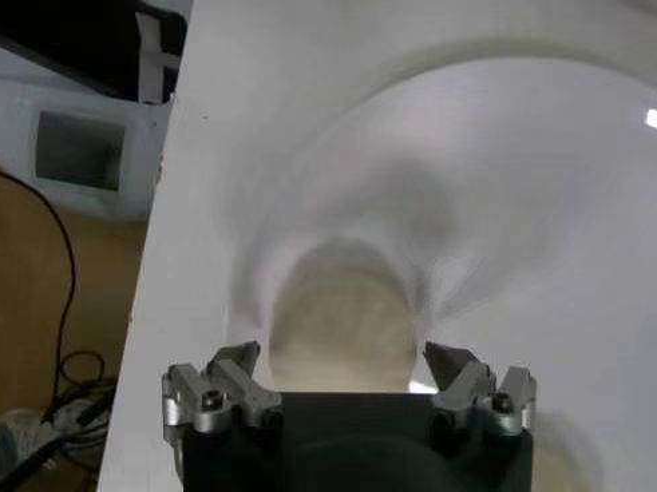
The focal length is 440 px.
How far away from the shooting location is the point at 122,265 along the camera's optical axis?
1.038 metres

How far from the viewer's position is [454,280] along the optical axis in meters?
0.257

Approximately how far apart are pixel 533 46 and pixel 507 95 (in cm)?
4.9

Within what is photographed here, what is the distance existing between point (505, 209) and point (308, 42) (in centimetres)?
15.5

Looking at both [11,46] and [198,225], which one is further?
[11,46]

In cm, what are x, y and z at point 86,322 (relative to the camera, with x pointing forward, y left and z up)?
(103.8, 57.6, -18.3)

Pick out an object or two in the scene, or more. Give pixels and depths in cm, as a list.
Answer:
- white box [70, 147]: 82.2 cm
- bun [344, 314]: 23.7 cm

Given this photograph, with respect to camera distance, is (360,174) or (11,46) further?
(11,46)

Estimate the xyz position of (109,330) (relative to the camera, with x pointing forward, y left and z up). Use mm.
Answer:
(1034, 519, -201)

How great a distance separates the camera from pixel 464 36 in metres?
0.267

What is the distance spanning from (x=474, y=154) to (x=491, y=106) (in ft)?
0.088

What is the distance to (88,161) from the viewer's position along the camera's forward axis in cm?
82.5

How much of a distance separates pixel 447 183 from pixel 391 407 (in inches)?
5.55

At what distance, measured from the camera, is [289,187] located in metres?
0.242

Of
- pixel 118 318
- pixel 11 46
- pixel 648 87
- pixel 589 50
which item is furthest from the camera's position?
pixel 118 318

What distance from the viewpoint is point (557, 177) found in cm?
25.2

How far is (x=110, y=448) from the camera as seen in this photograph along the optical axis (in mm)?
268

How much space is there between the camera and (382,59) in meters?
0.269
